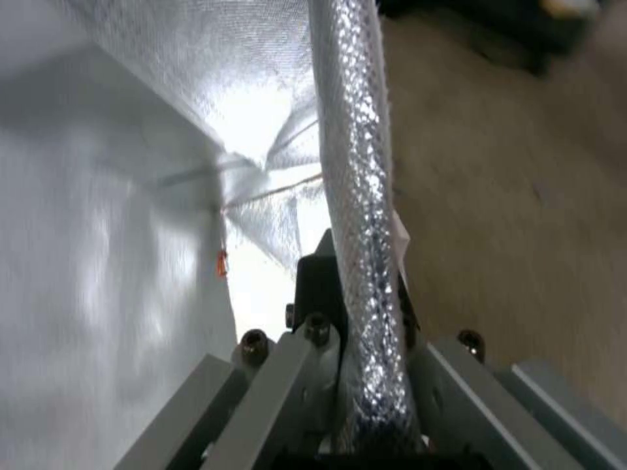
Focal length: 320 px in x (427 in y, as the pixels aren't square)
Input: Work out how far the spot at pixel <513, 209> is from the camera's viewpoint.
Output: 54.5 centimeters or so.
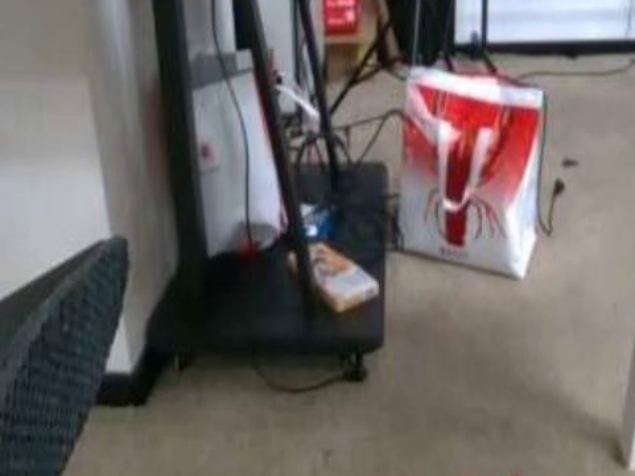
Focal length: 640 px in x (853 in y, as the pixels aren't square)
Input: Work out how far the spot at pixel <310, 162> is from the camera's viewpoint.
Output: 159.5 centimeters or so.
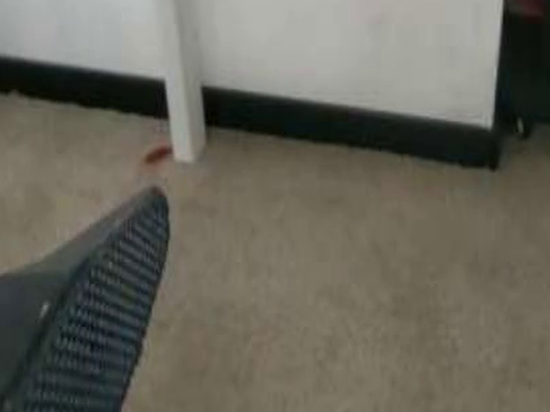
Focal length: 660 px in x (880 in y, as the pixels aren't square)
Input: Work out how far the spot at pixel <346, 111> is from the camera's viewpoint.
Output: 93.1 centimeters or so.
